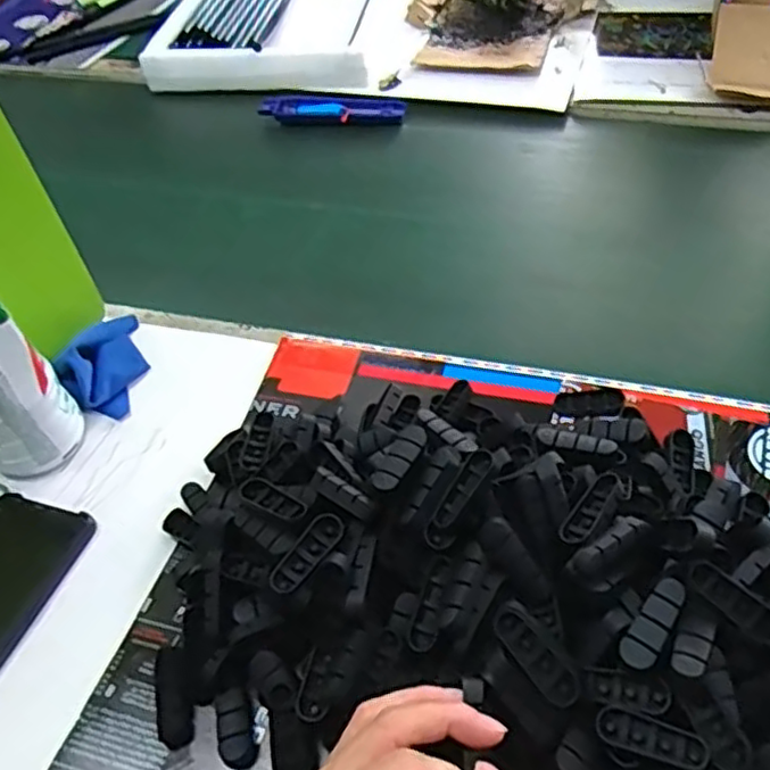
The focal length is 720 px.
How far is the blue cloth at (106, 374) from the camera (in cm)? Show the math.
Endpoints: (115, 318), (116, 420)
Actual size ≈ 8.0 cm
Apparent size = √((116 - 115)² + (420 - 318)²) = 102 px
Distance = focal length × actual size / apparent size = 720 × 8.0 / 102 = 56.5 cm
